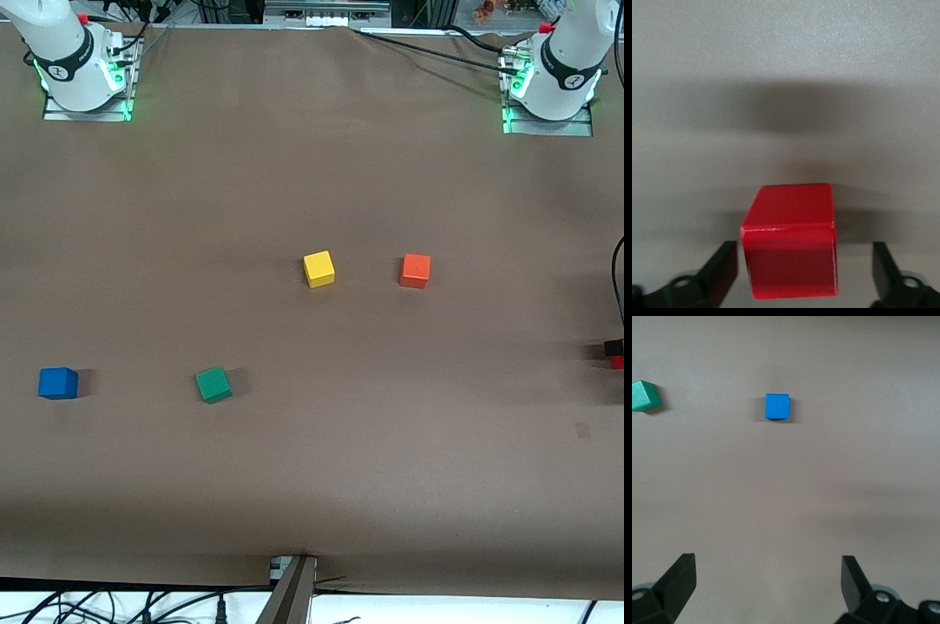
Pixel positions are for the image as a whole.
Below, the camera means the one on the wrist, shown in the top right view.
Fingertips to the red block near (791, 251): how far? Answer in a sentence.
From the fingertips, the distance to the red block near (791, 251) comes to 1.3 inches.
